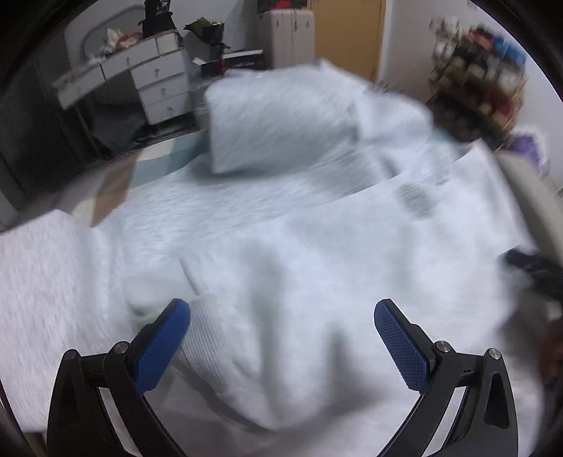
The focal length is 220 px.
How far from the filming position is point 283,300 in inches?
7.61

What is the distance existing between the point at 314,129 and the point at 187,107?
1361 mm

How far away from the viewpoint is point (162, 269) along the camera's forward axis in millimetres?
212

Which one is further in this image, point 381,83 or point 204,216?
point 381,83

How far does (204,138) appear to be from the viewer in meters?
0.353

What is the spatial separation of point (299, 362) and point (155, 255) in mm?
190

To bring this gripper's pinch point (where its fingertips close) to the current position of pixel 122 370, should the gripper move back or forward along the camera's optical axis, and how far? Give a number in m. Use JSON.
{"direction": "back", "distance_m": 0.082}

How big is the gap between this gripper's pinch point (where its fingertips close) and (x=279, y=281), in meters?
0.073

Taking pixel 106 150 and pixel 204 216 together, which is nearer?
pixel 204 216

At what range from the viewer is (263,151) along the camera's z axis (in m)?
0.258

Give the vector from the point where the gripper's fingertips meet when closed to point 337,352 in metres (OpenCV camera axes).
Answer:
(0.047, 0.059, 0.034)

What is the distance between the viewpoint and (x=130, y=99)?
1.064 m

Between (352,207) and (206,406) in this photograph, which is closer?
(206,406)

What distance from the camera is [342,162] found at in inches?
10.15

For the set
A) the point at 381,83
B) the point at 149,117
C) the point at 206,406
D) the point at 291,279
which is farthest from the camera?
the point at 381,83

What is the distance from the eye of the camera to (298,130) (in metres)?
0.247

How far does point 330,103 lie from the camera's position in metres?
0.233

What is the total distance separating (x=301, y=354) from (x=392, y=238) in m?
0.149

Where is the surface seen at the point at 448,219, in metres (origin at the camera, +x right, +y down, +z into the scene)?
(0.212, -0.027, 0.219)

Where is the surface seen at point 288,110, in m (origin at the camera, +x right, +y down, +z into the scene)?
(0.008, -0.159, 0.235)

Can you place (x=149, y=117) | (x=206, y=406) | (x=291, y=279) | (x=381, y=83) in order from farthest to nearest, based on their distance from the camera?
(x=381, y=83), (x=149, y=117), (x=291, y=279), (x=206, y=406)

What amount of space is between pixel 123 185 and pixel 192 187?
155mm

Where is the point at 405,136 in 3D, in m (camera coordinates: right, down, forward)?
(0.177, -0.149, 0.251)

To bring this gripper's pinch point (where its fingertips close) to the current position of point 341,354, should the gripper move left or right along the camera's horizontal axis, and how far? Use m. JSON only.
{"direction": "right", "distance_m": 0.051}

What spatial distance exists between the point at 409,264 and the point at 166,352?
0.721 ft

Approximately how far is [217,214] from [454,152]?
0.406 meters

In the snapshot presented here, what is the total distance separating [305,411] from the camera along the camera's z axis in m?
0.135
